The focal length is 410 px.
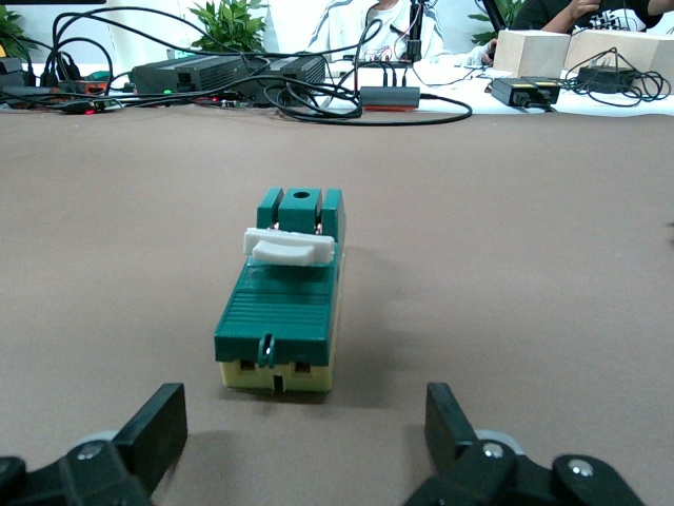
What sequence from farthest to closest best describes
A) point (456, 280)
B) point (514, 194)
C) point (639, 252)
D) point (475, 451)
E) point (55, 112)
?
point (55, 112), point (514, 194), point (639, 252), point (456, 280), point (475, 451)

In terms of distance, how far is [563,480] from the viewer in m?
0.093

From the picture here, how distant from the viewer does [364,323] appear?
0.203m

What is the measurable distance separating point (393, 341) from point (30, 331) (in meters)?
0.178

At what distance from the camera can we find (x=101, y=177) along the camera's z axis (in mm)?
381

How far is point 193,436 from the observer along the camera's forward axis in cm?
14.9

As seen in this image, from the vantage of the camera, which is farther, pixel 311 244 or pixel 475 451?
pixel 311 244

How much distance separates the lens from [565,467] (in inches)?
3.80

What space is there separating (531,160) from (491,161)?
0.137 ft

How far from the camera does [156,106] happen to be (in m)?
0.656

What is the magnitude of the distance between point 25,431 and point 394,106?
59.7 centimetres

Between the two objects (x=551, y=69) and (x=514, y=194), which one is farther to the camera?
(x=551, y=69)

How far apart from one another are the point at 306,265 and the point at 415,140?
349 millimetres

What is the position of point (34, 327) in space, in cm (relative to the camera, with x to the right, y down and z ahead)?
(-15.3, 3.5, 20.2)

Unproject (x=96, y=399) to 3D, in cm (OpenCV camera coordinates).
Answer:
(-9.9, 5.7, 16.4)

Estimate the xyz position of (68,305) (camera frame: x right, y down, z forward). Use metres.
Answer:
(-0.145, 0.025, 0.217)

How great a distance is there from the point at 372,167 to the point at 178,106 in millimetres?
417

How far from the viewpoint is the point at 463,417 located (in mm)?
123

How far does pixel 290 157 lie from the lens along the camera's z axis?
42.7 cm

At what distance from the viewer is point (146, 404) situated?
0.131 metres

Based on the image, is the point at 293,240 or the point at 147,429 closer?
the point at 147,429

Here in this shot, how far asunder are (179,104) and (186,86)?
4.4 centimetres

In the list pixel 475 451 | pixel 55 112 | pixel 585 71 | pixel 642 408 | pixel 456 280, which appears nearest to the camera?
pixel 475 451
